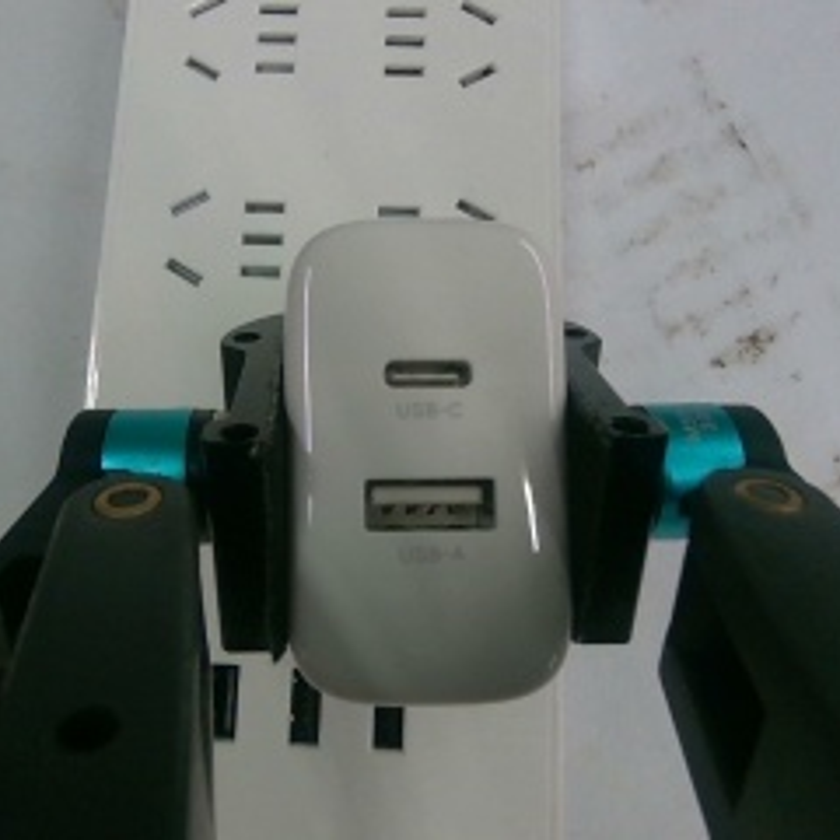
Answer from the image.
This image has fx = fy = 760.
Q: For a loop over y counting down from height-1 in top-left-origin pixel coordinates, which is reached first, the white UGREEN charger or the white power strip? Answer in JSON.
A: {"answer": "the white UGREEN charger"}
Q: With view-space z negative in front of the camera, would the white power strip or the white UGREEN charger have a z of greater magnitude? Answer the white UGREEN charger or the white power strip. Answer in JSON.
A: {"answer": "the white power strip"}
